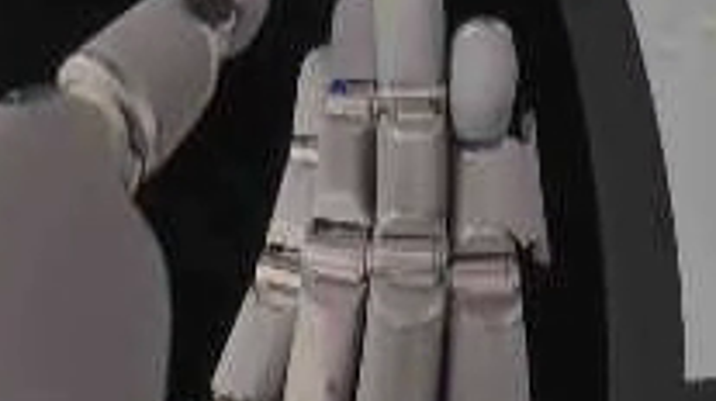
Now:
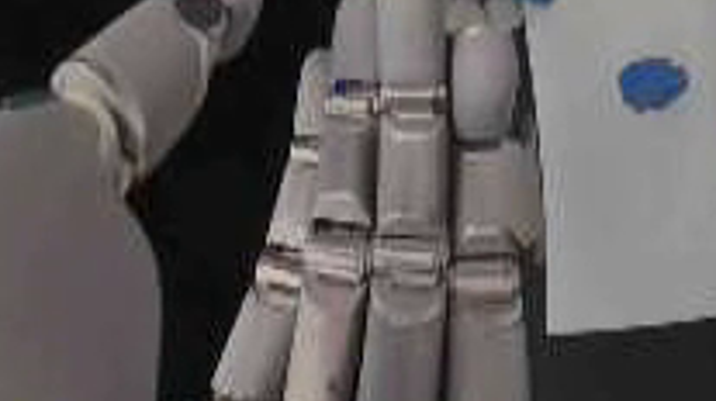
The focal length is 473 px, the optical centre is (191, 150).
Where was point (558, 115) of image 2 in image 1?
[688, 178]
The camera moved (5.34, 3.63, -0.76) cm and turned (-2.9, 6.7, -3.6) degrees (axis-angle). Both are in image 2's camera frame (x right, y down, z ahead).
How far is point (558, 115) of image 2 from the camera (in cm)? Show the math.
In image 1: (688, 178)
Lens distortion: too large to triangulate
Estimated depth ≈ 22.5 cm
